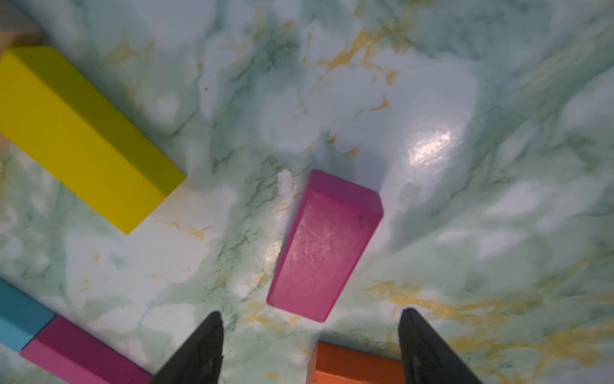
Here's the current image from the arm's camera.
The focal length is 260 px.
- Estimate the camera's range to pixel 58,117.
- Approx. 0.082 m.
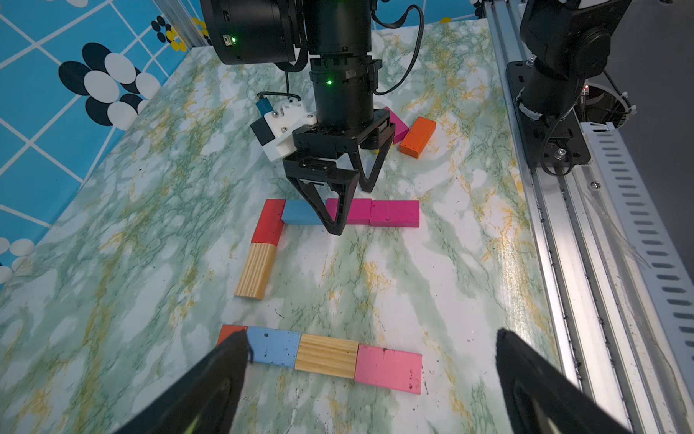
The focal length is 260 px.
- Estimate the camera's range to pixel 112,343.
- Approx. 0.332 m.
